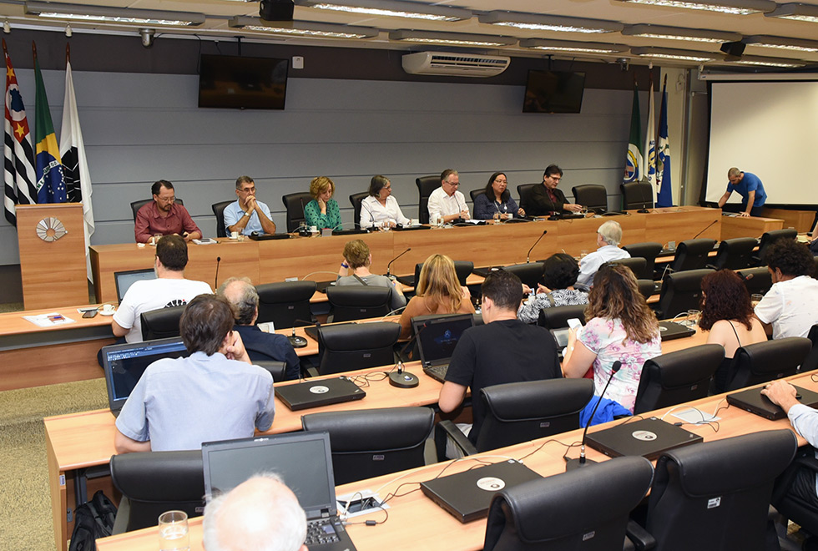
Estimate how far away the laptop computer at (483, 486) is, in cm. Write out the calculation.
Edge pixels: (435, 503), (540, 476)
Physical size parallel to the image plane: about 34.6 cm
Size in the image = sqrt((540 - 435)^2 + (503 - 476)^2) = 108 px
Focal length: about 710 px
Distance = focal length * physical size / size in the image = 710 * 34.6 / 108 = 227.5 cm
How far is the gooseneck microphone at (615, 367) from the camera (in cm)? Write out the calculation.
Edge pixels: (621, 365), (565, 470)
Physical size parallel to the image plane: about 41.2 cm
Size in the image = sqrt((621 - 565)^2 + (470 - 365)^2) = 119 px
Distance = focal length * physical size / size in the image = 710 * 41.2 / 119 = 245.8 cm
